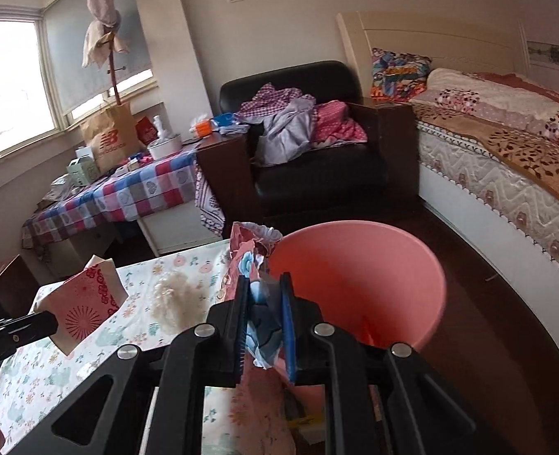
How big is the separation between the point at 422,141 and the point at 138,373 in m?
1.167

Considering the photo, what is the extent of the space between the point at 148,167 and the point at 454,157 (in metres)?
1.242

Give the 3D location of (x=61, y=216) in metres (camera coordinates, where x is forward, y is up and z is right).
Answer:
(0.982, 0.043, -1.152)

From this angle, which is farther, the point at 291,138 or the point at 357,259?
the point at 291,138

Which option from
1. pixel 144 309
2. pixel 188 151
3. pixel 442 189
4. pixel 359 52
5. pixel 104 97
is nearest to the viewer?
pixel 144 309

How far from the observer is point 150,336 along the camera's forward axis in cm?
28.2

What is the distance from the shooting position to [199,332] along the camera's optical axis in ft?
0.255

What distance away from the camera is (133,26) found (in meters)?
1.082

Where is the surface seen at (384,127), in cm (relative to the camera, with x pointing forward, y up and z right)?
(91.4, 39.8, 43.1)

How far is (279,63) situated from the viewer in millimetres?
1362

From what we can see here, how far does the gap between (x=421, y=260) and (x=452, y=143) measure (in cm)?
75.3

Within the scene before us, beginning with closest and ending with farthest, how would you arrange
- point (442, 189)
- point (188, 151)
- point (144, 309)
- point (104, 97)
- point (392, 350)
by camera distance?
point (392, 350) < point (144, 309) < point (442, 189) < point (188, 151) < point (104, 97)

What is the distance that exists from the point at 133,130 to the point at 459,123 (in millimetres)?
1661

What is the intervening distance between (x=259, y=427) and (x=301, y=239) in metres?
0.243

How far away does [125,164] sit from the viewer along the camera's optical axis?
45.58 inches

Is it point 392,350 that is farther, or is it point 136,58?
point 136,58

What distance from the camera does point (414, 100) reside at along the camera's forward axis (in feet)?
3.568

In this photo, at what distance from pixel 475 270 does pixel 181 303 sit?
994 millimetres

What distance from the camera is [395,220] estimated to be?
112.4 cm

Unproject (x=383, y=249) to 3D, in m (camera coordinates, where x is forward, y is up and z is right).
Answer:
(0.322, -0.030, 0.141)

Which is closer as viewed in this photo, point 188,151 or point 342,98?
point 188,151

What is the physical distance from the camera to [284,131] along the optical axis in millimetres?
1032

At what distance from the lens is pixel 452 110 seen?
0.842 m
